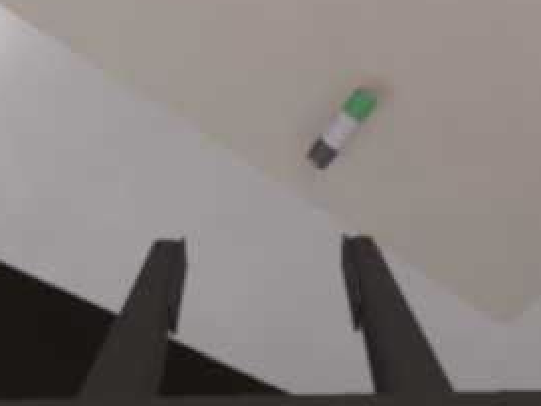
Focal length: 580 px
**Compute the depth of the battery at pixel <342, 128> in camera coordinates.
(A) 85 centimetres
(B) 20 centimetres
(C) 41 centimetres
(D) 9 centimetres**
C

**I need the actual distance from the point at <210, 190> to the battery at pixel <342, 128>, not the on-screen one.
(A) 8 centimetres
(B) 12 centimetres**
B

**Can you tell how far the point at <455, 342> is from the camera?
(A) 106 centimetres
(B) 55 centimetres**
B

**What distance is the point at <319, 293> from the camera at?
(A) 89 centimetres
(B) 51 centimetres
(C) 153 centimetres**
B

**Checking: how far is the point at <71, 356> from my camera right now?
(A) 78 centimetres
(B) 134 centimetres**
A

